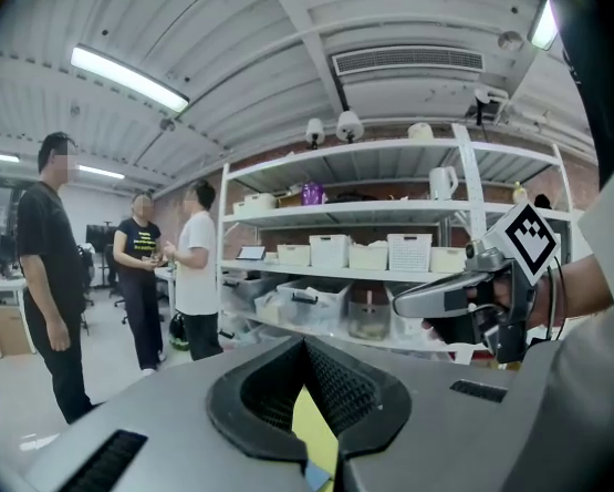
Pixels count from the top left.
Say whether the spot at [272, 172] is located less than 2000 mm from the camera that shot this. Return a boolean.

true

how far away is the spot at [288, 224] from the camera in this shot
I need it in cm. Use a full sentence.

The distance from the camera to the spot at [288, 224] is 176.9 cm.

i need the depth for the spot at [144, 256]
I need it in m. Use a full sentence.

Relative to the camera, the spot at [144, 256] sits at a depth of 1.127 m.

